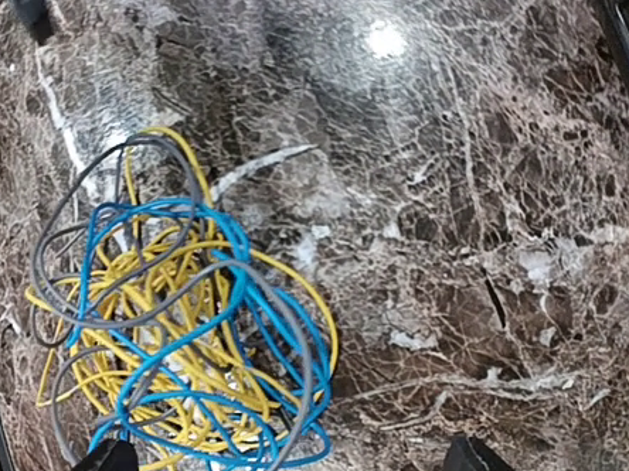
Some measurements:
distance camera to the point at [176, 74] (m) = 0.186
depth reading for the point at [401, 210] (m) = 0.164
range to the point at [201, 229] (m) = 0.169
